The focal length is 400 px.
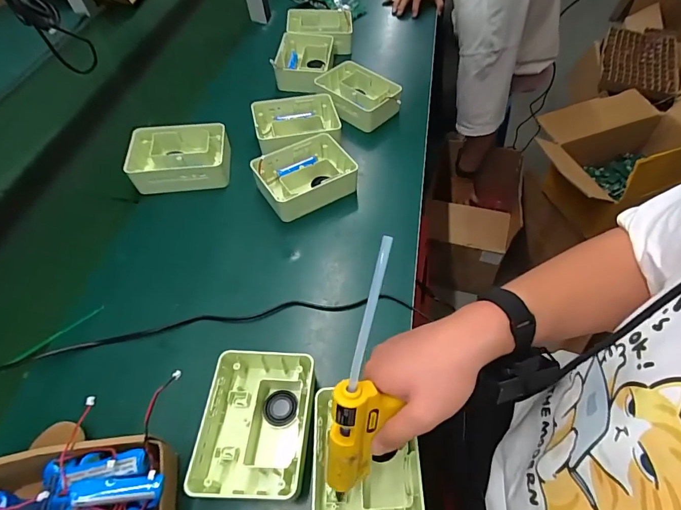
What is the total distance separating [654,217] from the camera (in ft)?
1.18

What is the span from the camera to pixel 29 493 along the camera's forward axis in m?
0.43

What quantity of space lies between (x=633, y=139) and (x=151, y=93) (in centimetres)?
123.4

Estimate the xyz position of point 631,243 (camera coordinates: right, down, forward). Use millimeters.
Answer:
(292, -12, 374)

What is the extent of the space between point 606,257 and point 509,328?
0.450ft

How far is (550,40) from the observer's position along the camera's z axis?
3.236ft

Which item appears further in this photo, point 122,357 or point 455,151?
point 455,151

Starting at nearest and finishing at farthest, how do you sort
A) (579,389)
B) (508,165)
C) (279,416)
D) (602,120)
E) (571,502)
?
(571,502) → (579,389) → (279,416) → (602,120) → (508,165)

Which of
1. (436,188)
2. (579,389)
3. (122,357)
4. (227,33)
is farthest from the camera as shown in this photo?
(436,188)

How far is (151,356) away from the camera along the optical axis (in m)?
0.53

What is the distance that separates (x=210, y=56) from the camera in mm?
998

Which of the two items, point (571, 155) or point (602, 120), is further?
point (602, 120)

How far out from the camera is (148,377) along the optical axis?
51.3 cm

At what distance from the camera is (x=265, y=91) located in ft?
2.69

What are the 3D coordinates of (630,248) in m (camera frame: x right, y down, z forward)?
(0.289, -0.007, 0.372)

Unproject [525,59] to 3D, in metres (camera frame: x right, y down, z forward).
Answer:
(0.487, -0.517, 1.013)

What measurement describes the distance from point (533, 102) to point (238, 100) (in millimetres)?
906

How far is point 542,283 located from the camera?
0.39 meters

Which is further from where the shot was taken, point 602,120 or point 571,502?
point 602,120

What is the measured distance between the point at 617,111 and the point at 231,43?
3.609 ft

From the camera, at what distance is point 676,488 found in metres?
0.22

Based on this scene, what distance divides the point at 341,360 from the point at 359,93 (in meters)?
0.53

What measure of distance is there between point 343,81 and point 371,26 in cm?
30.8
